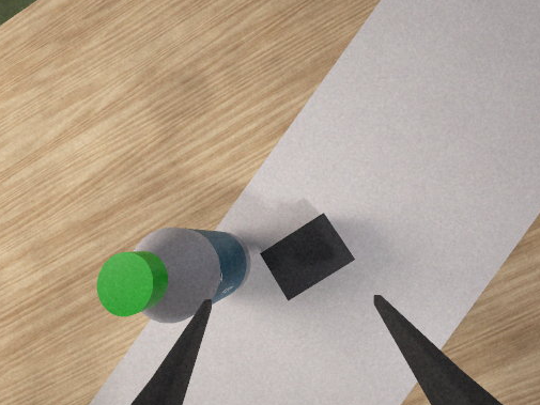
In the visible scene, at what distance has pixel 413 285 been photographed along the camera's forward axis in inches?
9.02

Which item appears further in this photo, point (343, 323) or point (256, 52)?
point (256, 52)

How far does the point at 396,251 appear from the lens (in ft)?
0.770

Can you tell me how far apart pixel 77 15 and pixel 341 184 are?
1.183ft

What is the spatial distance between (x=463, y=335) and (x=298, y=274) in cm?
13.8

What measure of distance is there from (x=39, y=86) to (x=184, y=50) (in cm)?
18.1

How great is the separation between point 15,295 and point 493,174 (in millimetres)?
467

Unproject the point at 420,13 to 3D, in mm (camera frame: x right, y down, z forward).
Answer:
(136, -171, 257)

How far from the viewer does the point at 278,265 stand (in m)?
0.212

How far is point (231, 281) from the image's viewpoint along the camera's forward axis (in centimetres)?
20.6

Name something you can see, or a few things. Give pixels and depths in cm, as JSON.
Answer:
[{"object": "bottle", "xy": [173, 274], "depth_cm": 15.1}, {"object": "block", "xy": [307, 256], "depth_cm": 20.9}]

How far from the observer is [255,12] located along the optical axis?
0.290 metres

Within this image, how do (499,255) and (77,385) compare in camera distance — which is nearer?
(499,255)

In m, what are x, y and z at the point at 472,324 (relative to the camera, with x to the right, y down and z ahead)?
(0.156, 0.094, 0.219)

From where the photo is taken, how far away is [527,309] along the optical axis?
21.3cm

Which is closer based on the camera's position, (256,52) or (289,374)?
(289,374)

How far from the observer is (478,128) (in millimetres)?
235

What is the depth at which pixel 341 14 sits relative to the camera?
0.892 feet
